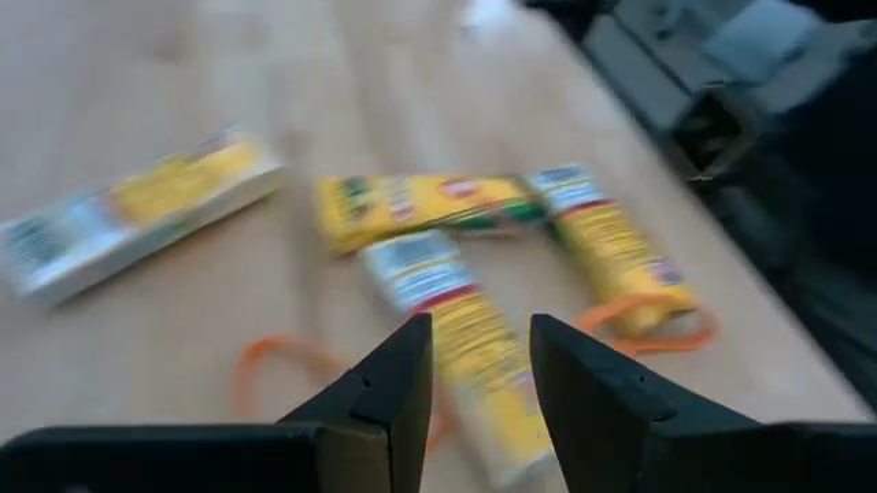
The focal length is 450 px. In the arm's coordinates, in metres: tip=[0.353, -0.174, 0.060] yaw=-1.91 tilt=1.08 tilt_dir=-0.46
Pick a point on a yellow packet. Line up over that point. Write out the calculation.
Yellow packet: at (628, 269)
Going straight down, the gripper lands at: (431, 420)
Offset right in the image ≈ 0.080 m
Offset up in the image ≈ 0.062 m
Image right, in the arm's axes = (cos(yaw), sin(yaw)) = (cos(-1.91), sin(-1.91)) = (-0.333, -0.943)
Image up, in the arm's axes = (-sin(yaw), cos(yaw)) = (0.943, -0.333)
Move = offset right * image right + offset up * image up = 0.080 * (-0.333, -0.943) + 0.062 * (0.943, -0.333) = (0.032, -0.096) m
New position = tip + move = (0.353, -0.174) + (0.032, -0.096) = (0.385, -0.270) m
Distance to move = sqrt(0.032^2 + (-0.096)^2) = 0.101 m
Already lined up (within 0.02 m)? 0.101 >= 0.02, so no
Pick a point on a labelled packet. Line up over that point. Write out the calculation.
Labelled packet: at (418, 271)
Going straight down, the gripper lands at: (431, 420)
Offset right in the image ≈ -0.010 m
Offset up in the image ≈ 0.047 m
Image right, in the arm's axes = (cos(yaw), sin(yaw)) = (cos(-1.91), sin(-1.91)) = (-0.333, -0.943)
Image up, in the arm's axes = (-sin(yaw), cos(yaw)) = (0.943, -0.333)
Move = offset right * image right + offset up * image up = -0.010 * (-0.333, -0.943) + 0.047 * (0.943, -0.333) = (0.048, -0.006) m
New position = tip + move = (0.353, -0.174) + (0.048, -0.006) = (0.401, -0.180) m
Distance to move = sqrt(0.048^2 + (-0.006)^2) = 0.048 m
Already lined up (within 0.02 m)? 0.048 >= 0.02, so no
